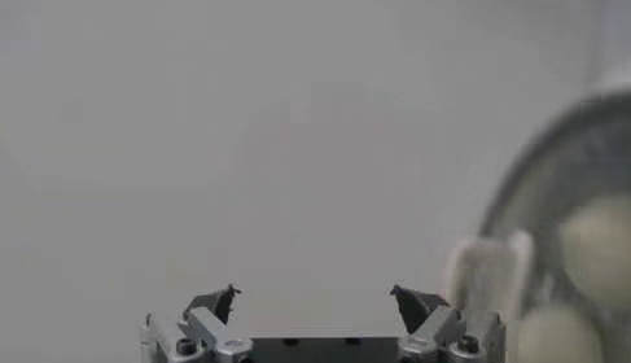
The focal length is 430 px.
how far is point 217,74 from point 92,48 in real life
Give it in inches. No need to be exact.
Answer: approx 7 inches
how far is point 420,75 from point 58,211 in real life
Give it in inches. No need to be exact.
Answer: approx 21 inches
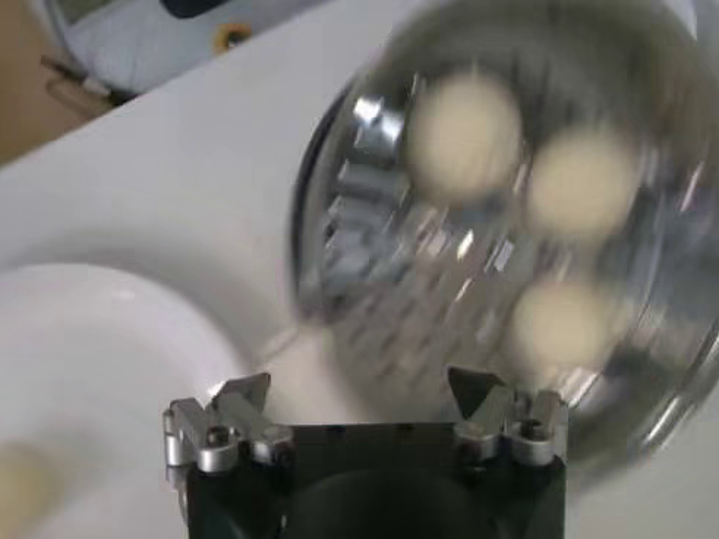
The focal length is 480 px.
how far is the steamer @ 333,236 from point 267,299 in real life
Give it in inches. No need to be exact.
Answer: approx 7 inches
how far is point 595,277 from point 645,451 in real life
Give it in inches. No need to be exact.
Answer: approx 5 inches
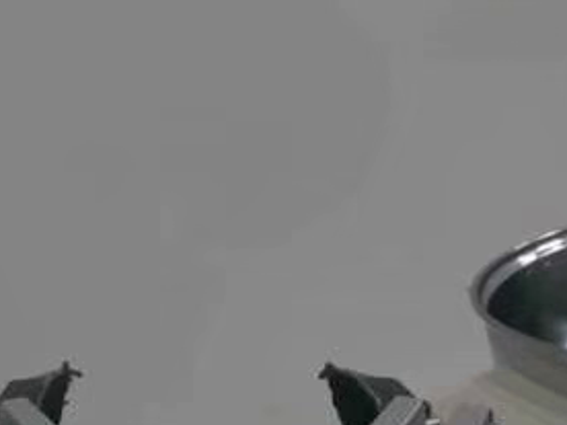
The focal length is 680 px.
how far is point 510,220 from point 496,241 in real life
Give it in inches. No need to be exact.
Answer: approx 1 inch
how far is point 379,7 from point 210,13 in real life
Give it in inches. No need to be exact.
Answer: approx 6 inches
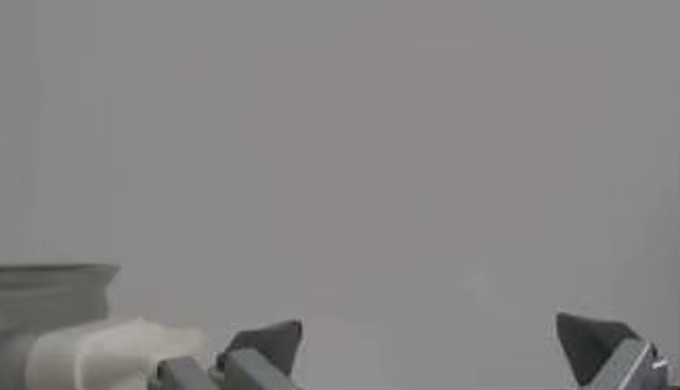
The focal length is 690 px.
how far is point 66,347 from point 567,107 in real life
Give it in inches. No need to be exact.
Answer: approx 20 inches
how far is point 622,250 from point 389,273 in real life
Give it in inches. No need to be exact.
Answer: approx 9 inches
